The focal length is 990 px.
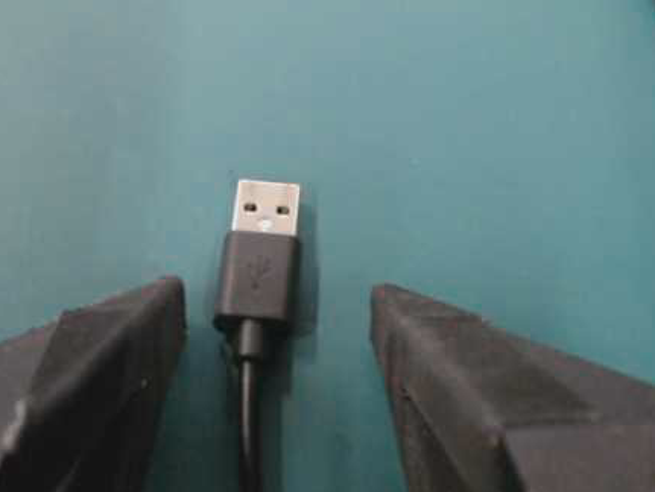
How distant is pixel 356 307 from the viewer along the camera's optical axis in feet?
0.56

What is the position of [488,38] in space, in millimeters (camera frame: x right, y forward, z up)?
(34, 209, 43)

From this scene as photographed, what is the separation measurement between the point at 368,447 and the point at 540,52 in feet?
0.31

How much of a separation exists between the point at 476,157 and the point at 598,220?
1.01 inches

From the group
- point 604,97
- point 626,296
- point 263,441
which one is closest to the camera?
point 263,441

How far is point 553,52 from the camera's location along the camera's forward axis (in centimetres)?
20.9

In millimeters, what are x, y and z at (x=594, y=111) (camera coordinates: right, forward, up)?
(54, 202, 27)

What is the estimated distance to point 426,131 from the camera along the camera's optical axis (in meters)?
0.20

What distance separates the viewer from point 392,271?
17.6 cm

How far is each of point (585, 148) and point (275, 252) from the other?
71 mm

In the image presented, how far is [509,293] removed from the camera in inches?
6.98

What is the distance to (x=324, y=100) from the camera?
19.6cm

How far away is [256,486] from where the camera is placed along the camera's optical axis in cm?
14.7

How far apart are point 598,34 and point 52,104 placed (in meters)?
0.11

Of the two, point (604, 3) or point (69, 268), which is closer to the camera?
point (69, 268)

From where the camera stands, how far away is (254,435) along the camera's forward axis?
0.496 ft

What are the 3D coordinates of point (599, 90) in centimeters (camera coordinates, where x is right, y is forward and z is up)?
(5.5, 20.5, 3.2)

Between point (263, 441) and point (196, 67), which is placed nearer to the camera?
point (263, 441)

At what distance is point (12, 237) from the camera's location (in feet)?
0.56

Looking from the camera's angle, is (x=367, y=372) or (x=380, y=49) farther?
(x=380, y=49)

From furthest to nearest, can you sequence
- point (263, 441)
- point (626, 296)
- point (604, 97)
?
point (604, 97), point (626, 296), point (263, 441)

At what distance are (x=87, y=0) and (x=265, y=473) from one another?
0.350 feet

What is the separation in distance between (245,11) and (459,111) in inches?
1.94
